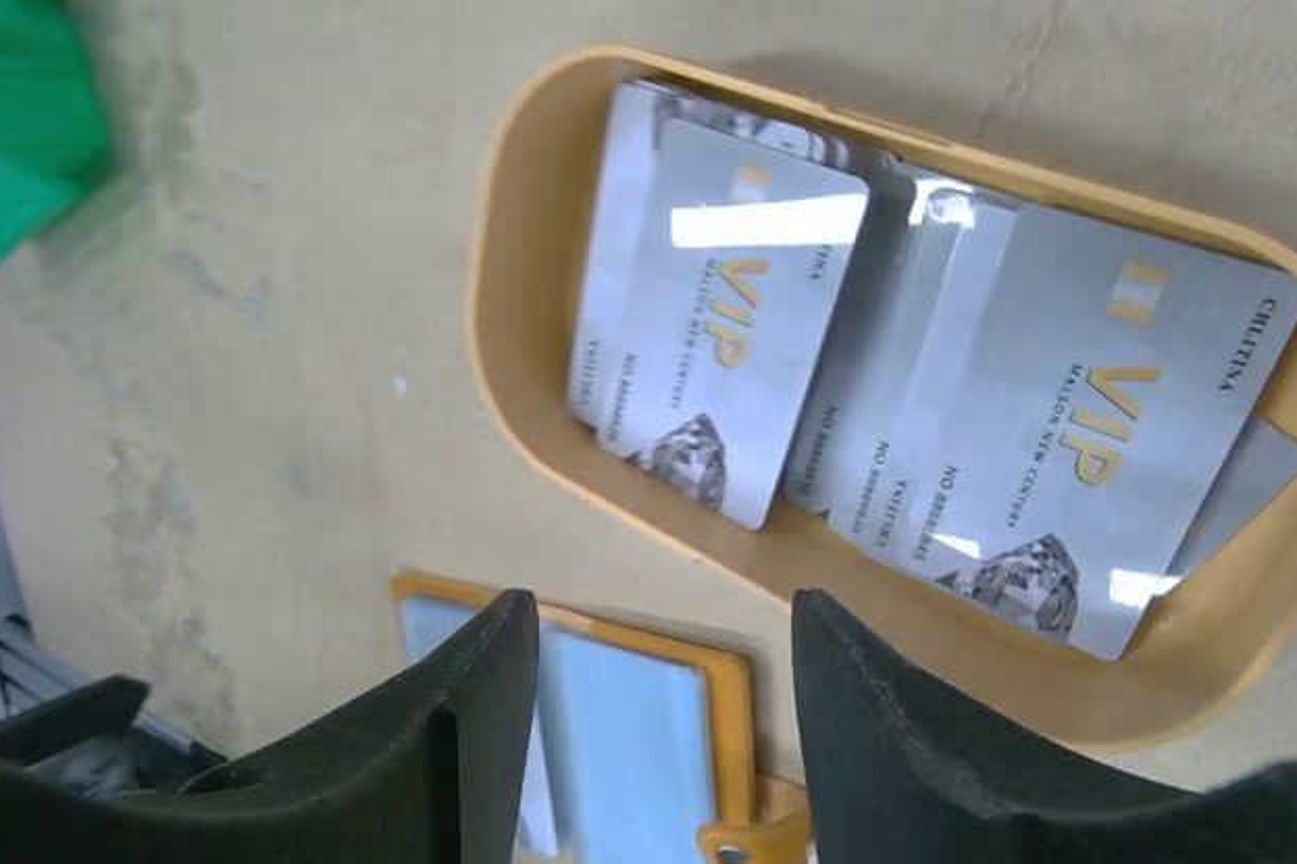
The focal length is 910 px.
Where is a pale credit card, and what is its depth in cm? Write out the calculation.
Location: (756, 213)
Edge pixels: (665, 480), (771, 151)
Span in the image = √((771 - 665)² + (480 - 151)²) = 346 px
Actual span ≈ 8.4 cm
Depth = focal length × actual span / span in the image = 910 × 8.4 / 346 = 22.1 cm
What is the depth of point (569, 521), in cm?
29.2
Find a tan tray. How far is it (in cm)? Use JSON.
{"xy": [1216, 629], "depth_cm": 17.7}
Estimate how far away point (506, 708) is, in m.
0.117
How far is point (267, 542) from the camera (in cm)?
40.1
